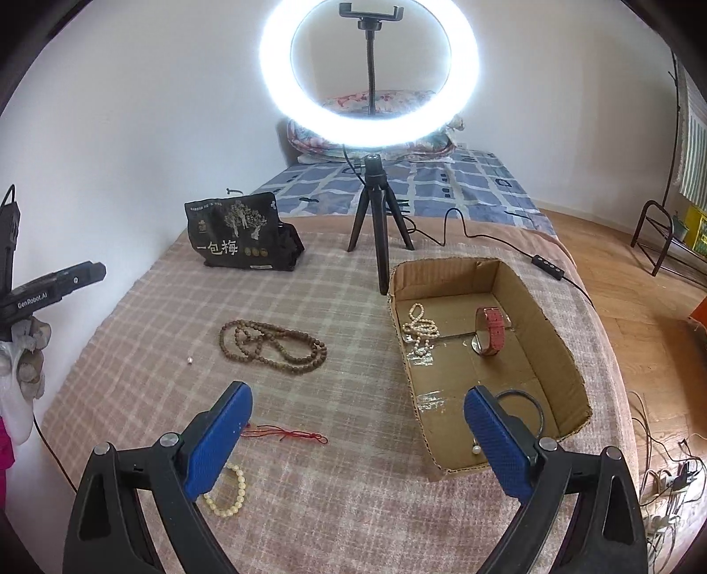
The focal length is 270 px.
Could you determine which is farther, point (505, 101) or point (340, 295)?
point (505, 101)

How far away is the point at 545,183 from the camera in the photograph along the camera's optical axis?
49.56 inches

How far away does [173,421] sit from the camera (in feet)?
0.89

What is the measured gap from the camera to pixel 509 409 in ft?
0.79

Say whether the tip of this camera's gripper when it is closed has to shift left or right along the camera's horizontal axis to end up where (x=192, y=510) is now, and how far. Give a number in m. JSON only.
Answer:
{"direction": "left", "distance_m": 0.039}

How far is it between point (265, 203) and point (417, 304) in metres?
0.28

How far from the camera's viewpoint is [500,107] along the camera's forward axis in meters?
1.04

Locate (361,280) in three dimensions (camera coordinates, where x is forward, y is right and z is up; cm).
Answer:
(43.6, 1.0, 4.3)

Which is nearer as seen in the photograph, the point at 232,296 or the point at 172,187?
the point at 232,296

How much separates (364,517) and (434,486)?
0.233 feet

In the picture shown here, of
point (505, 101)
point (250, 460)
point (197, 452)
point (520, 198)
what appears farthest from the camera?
point (505, 101)

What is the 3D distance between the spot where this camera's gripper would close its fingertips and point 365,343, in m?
0.21

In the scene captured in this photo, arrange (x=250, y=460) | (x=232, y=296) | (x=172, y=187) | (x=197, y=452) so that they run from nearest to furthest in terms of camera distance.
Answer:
(x=197, y=452)
(x=250, y=460)
(x=232, y=296)
(x=172, y=187)

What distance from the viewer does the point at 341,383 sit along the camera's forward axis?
0.985 ft

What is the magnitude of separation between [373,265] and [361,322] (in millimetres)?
136

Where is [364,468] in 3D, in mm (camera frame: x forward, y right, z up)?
(228, 9, -155)

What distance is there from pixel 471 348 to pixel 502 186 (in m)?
0.79

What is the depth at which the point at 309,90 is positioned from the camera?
115.4 centimetres

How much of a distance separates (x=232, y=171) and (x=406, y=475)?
0.99 metres

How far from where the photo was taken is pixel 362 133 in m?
0.30

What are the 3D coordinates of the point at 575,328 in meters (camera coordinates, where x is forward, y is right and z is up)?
(0.306, 0.328, -0.033)

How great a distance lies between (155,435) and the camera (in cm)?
25.4

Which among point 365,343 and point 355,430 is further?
point 365,343

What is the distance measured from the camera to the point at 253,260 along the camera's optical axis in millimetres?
471

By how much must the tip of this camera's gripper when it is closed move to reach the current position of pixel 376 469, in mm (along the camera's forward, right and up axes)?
(97, 19, -119)

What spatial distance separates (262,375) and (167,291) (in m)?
0.33

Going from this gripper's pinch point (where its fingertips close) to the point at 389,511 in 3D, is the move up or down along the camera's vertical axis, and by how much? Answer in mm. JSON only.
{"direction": "down", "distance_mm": 149}
